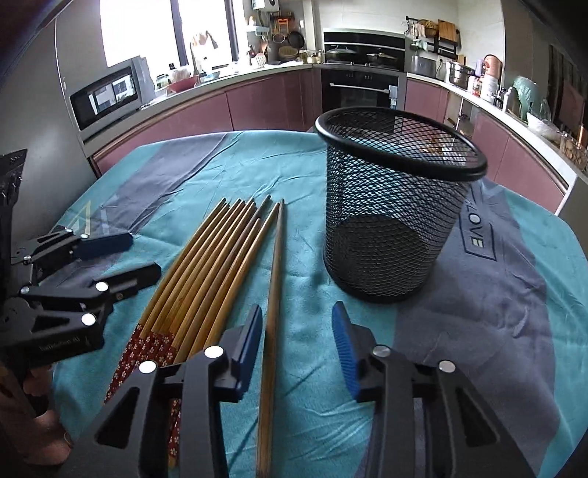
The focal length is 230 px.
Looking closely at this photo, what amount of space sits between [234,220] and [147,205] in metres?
0.138

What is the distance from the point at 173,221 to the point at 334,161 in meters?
0.183

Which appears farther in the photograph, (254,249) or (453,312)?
(254,249)

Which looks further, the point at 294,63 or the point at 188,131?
the point at 294,63

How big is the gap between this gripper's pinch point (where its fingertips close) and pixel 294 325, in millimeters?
7

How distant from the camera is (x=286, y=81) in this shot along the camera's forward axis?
138.3 cm

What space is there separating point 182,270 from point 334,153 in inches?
5.45

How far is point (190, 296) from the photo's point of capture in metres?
0.143

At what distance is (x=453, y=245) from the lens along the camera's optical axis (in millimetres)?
160

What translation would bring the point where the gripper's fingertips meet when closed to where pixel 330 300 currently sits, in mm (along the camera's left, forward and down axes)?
(-21, 12, -7)

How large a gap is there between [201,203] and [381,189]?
19.6 cm

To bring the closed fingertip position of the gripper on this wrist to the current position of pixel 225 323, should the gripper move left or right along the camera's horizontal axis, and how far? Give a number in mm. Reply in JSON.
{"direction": "left", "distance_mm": 46}

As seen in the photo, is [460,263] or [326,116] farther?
[460,263]

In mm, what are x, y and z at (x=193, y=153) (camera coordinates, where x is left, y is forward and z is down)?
(164, 310, -162)

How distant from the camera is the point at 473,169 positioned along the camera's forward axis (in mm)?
62

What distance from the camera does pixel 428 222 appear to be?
0.086 metres

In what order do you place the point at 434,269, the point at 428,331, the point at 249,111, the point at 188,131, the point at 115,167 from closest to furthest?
1. the point at 428,331
2. the point at 434,269
3. the point at 115,167
4. the point at 188,131
5. the point at 249,111

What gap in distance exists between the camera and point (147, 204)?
0.234 meters

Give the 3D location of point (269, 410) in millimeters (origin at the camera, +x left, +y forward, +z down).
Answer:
(13, 96, 81)

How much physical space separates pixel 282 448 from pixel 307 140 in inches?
12.88

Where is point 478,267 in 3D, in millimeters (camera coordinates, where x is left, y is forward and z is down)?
(-153, 143, 11)

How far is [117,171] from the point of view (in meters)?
0.340

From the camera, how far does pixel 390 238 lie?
99 mm

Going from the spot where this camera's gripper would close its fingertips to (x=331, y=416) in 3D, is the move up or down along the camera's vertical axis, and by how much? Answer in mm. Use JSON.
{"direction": "down", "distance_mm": 48}

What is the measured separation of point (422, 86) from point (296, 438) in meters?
2.367

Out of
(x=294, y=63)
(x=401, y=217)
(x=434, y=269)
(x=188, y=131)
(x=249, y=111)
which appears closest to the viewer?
(x=401, y=217)

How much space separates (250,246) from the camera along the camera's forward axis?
174mm
